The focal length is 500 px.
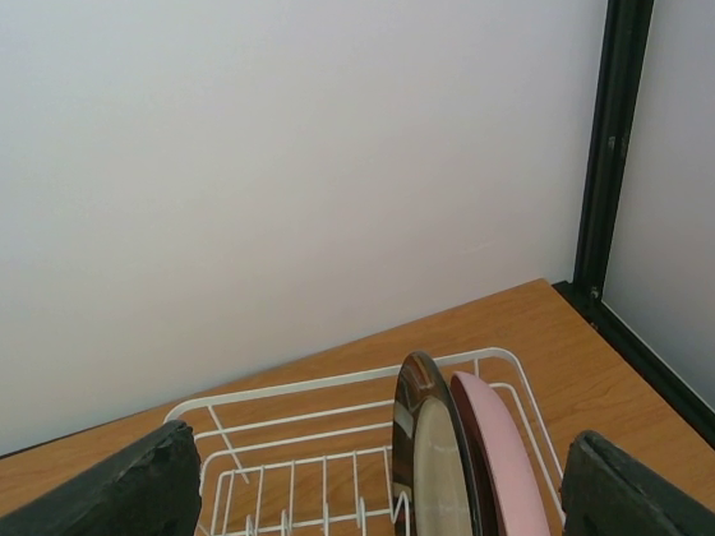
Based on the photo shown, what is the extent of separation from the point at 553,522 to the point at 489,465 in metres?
0.22

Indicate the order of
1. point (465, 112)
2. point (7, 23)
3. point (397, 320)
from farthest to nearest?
1. point (397, 320)
2. point (465, 112)
3. point (7, 23)

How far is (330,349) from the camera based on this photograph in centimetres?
63.3

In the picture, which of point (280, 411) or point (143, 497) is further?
point (280, 411)

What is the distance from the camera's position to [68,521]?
0.201 ft

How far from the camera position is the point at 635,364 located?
576 mm

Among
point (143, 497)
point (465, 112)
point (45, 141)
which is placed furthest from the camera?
point (465, 112)

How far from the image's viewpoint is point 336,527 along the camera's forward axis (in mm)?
447

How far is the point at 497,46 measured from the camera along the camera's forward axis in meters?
0.47

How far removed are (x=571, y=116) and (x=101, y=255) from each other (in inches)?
19.78

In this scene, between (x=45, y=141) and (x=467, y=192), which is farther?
(x=467, y=192)

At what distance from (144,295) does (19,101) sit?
20.8cm

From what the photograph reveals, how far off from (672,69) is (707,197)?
0.12 metres

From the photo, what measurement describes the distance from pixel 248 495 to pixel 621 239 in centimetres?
51.5

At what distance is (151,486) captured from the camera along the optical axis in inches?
3.19

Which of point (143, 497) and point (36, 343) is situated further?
point (36, 343)

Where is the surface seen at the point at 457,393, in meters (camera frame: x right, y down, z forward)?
(0.064, 0.080, 0.316)

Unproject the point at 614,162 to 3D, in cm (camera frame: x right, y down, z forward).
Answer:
(28.9, -11.8, 55.0)

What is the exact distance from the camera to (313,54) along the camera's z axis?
0.43m

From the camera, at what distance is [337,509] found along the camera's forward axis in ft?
1.51

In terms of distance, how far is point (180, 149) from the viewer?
45.1 centimetres

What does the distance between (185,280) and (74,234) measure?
0.11 m

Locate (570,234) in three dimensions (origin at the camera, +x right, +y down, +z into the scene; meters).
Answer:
(0.271, -0.043, 0.627)
